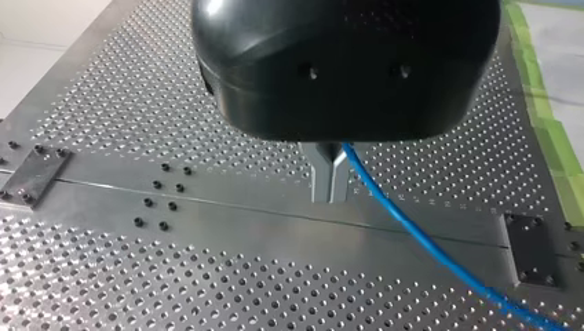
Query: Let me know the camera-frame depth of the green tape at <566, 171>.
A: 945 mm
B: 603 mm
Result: B
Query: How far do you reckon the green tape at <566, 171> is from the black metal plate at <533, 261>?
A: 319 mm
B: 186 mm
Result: B
